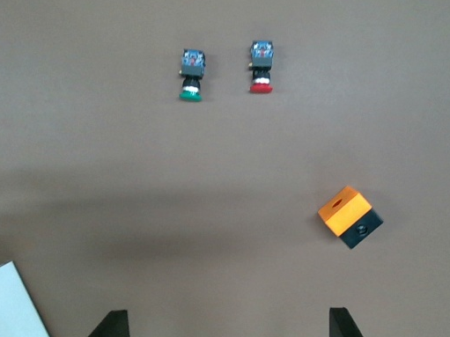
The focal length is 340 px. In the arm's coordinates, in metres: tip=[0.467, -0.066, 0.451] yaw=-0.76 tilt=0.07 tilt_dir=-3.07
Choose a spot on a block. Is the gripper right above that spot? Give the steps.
Block: at (349, 215)
Spot straight below the gripper: (255, 181)
Gap right in the image ≈ 0.152 m
Gap up in the image ≈ -0.045 m
Image right, in the arm's axes = (cos(yaw), sin(yaw)) = (cos(-0.76), sin(-0.76)) = (0.725, -0.689)
Image up, in the arm's axes = (-sin(yaw), cos(yaw)) = (0.689, 0.725)
Move = gap right × image right + gap up × image up = 0.152 × (0.725, -0.689) + (-0.045) × (0.689, 0.725) = (0.079, -0.137) m
New position = tip + move = (0.467, -0.066) + (0.079, -0.137) = (0.546, -0.203) m
Length of the move = √(0.079² + (-0.137)²) = 0.158 m
Lined up (within 0.02 m)? 0.158 ≥ 0.02, so no
